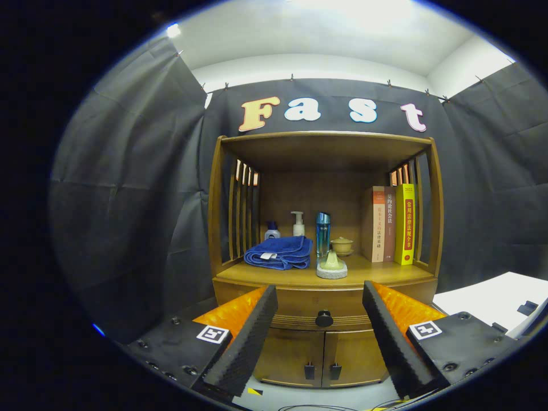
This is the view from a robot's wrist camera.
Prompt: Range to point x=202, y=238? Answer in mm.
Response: 1145

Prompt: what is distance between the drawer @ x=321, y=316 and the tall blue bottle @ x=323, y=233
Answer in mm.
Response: 399

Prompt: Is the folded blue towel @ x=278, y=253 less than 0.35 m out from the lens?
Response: no

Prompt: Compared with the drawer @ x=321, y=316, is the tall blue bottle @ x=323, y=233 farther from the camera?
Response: yes

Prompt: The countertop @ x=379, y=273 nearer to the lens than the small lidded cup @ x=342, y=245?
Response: yes

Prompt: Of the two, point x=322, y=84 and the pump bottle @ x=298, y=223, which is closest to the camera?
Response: pump bottle @ x=298, y=223

